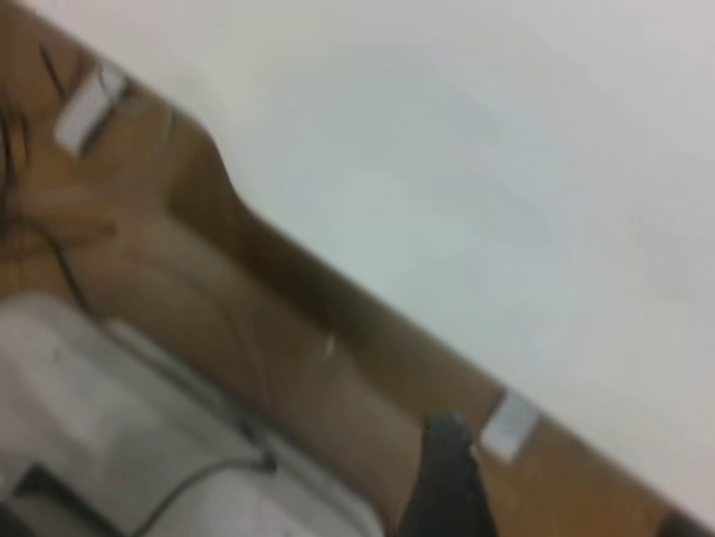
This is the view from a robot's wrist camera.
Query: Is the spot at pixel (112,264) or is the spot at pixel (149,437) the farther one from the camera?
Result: The spot at pixel (112,264)
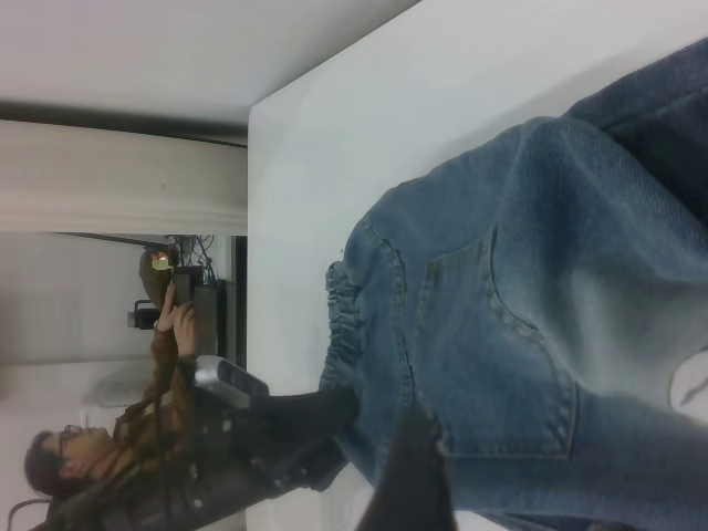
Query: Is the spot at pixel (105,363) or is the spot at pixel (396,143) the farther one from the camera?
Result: The spot at pixel (105,363)
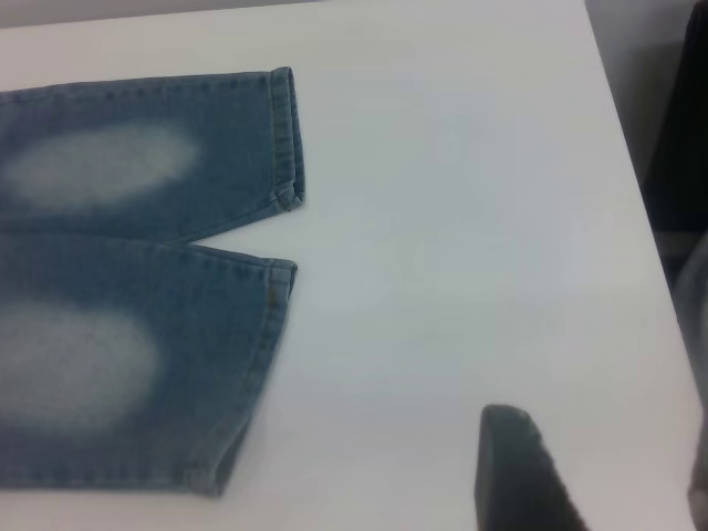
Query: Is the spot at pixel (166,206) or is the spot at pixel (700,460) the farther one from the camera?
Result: The spot at pixel (166,206)
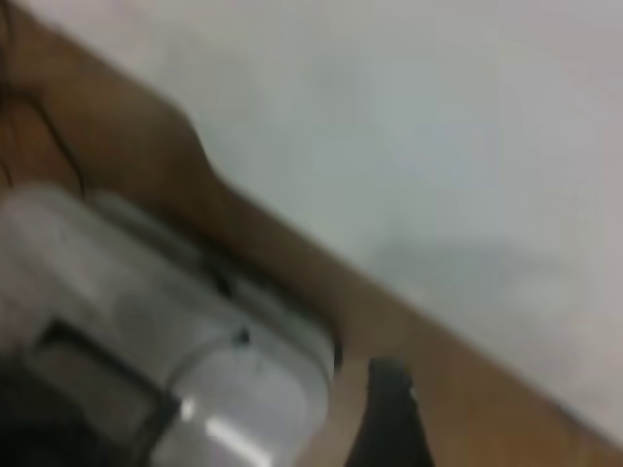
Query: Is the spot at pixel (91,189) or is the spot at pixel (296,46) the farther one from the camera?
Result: The spot at pixel (91,189)
